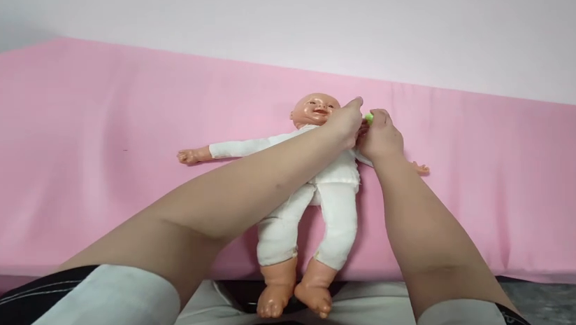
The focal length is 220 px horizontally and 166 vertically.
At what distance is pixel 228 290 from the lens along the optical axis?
0.59 m

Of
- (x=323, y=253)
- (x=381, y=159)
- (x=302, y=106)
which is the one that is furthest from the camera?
(x=302, y=106)

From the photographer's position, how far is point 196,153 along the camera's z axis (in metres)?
0.49

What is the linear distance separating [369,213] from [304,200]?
12.9 cm

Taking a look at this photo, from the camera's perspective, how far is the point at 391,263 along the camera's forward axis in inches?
12.33

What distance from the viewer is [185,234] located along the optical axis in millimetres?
255

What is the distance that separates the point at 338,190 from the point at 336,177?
0.03 metres

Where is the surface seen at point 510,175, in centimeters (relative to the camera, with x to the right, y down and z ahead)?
(53.1, 4.9, 40.5)

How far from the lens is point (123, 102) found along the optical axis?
66.5 centimetres

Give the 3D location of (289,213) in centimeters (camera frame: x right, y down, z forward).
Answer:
(0.6, 9.3, 33.1)

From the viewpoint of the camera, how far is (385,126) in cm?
39.9

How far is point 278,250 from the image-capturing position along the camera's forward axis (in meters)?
0.31

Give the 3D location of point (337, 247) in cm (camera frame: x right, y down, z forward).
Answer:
(6.8, 14.7, 29.7)

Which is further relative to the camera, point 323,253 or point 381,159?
point 381,159

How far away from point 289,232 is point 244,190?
0.10m

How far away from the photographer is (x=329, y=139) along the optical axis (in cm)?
32.0

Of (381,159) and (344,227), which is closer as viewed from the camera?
(344,227)

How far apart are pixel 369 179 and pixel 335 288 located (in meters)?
0.40

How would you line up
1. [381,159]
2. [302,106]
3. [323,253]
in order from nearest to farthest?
[323,253] → [381,159] → [302,106]

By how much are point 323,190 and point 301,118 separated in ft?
0.70

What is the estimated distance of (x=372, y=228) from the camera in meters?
0.35

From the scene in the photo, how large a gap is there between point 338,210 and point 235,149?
264 mm
